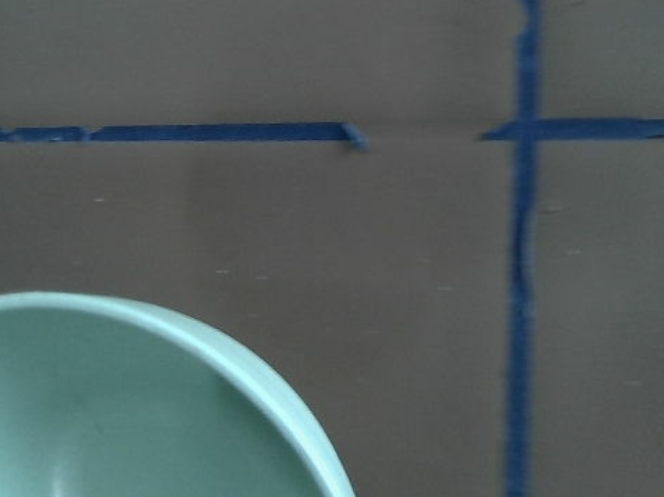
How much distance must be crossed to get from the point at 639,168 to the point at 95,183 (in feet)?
1.008

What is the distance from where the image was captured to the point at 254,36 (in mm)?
356

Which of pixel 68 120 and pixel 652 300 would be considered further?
pixel 68 120

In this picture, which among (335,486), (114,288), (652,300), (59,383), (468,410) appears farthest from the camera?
(114,288)

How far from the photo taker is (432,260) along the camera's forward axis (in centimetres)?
31.5

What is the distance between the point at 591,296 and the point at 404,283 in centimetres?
8.4

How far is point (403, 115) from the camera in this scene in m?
0.322

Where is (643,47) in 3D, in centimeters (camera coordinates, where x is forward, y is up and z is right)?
(28.0, 8.7, 13.5)

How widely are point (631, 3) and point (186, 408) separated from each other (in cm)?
25.0

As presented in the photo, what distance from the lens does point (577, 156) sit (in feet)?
0.952

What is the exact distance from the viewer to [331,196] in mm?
337

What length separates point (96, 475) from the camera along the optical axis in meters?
0.197

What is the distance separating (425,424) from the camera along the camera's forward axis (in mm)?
316

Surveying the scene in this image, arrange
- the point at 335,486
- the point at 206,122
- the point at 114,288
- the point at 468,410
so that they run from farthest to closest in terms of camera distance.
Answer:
the point at 114,288 > the point at 206,122 > the point at 468,410 > the point at 335,486

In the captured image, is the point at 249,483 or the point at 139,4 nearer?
the point at 249,483

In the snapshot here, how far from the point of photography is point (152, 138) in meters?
0.384

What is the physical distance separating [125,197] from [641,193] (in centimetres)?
28.2

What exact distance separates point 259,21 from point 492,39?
0.430 feet

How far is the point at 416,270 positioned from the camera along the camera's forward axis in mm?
318

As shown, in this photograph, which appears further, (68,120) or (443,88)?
(68,120)

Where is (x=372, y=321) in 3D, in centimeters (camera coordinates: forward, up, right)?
(32.7, -3.7, 2.1)

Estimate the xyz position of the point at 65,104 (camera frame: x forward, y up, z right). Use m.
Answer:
(0.412, 0.094, -0.175)

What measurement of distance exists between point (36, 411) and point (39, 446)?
0.012 metres
